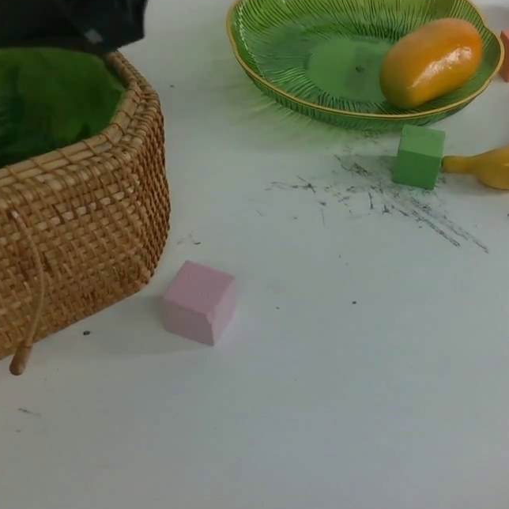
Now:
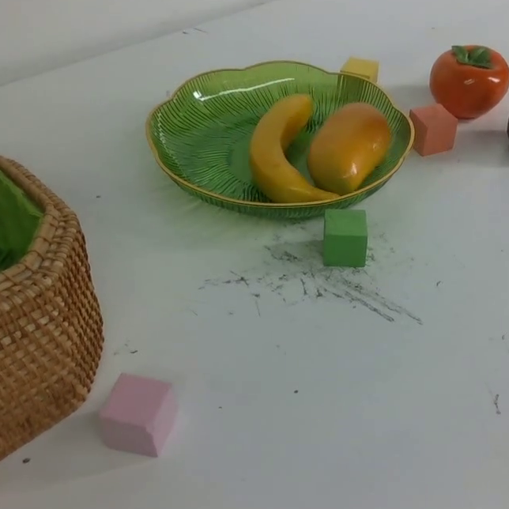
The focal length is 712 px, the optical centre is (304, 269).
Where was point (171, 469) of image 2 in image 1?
[225, 360]
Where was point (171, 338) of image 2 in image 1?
[235, 235]
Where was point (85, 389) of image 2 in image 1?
[149, 272]
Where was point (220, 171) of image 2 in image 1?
[296, 75]
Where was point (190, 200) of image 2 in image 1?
[264, 100]
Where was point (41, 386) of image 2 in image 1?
[108, 262]
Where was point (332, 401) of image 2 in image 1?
[389, 316]
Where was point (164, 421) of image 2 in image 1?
[223, 313]
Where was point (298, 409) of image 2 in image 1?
[354, 320]
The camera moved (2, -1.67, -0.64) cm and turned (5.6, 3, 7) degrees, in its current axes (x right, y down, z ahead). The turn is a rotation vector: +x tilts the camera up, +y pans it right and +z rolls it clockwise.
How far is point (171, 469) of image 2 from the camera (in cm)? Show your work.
In image 1: (225, 360)
Lens distortion: small
Corrected for the turn = (225, 360) rotated by (-5.6, -3, -7) degrees = (202, 444)
Parallax in x = 202 − 171 = 31 px
Pixels from centre = 202 − 304 = -102 px
Depth = (focal length × move right − pixels from centre × move ahead) / parallax = (712 × 2 − (-102) × (-0.64)) / 31 = (1424 − 65.28) / 31 = 1358.72 / 31 = 43.8 cm
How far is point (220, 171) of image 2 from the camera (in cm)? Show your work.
In image 1: (296, 75)
Lens distortion: small
Corrected for the turn = (296, 75) rotated by (-5.6, -3, -7) degrees = (240, 152)
Parallax in x = 240 − 220 = 20 px
Pixels from centre = 240 − 304 = -64 px
Depth = (focal length × move right − pixels from centre × move ahead) / parallax = (712 × 2 − (-64) × (-0.64)) / 20 = (1424 − 40.96) / 20 = 1383.04 / 20 = 69.2 cm
